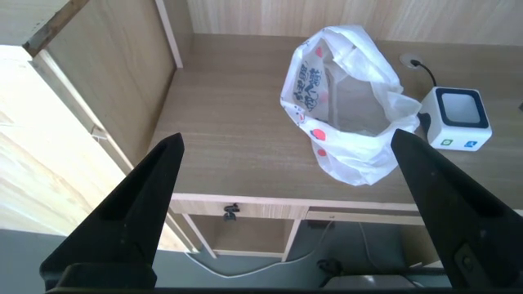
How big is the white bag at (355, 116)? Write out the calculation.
Real size ≈ 27.5 cm
Edge pixels: (301, 44), (395, 168)
Apparent size = √((395 - 301)² + (168 - 44)²) = 156 px
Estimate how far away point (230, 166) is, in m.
0.506
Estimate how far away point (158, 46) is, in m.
0.565
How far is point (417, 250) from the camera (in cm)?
101.5
